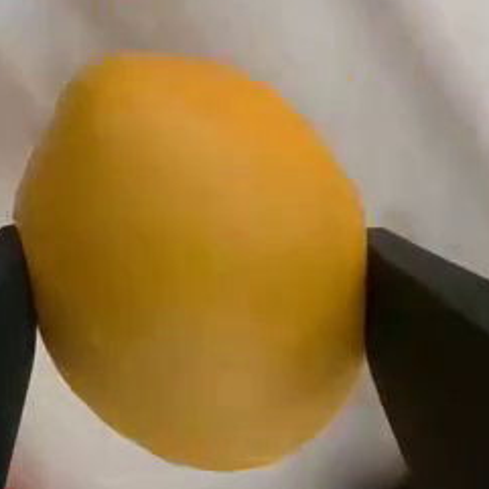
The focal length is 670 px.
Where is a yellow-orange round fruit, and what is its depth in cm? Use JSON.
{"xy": [193, 260], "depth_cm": 9.0}
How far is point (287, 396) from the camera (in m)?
0.10
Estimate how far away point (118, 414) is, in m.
0.10
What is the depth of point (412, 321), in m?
0.09
